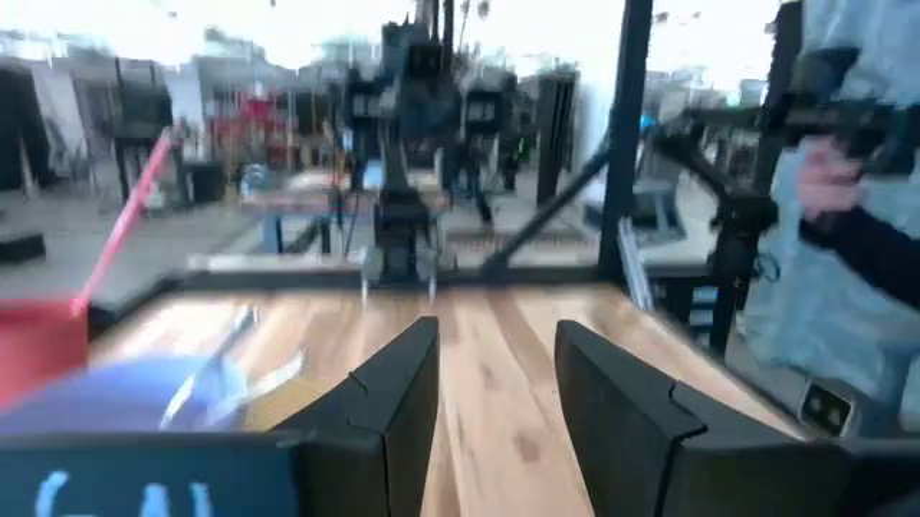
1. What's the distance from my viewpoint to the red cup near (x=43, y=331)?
roughly 35.8 cm
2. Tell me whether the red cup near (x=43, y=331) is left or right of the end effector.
left
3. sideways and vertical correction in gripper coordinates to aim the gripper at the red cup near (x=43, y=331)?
33.7 cm to the left, 11.7 cm down
